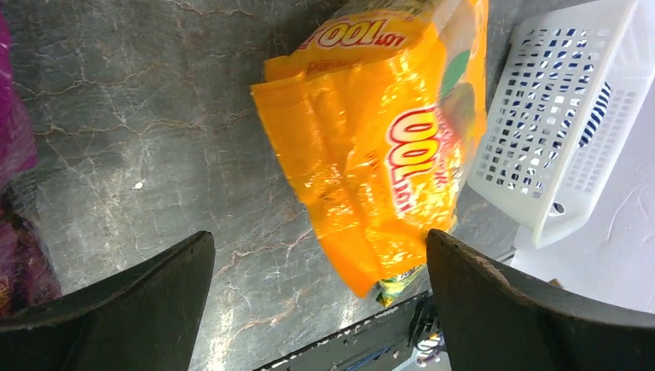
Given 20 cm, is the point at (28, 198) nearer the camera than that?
yes
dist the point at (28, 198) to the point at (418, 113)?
~16.5 cm
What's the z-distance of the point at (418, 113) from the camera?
Approximately 15.7 cm.
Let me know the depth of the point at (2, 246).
It's roughly 11.4 cm from the lens.
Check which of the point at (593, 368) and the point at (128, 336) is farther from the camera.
The point at (128, 336) is the farther one.
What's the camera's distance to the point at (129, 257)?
It's 18.6 cm away.
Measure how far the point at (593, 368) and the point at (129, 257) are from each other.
Approximately 19.3 cm.
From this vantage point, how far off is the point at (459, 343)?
Looks like 11.2 cm.
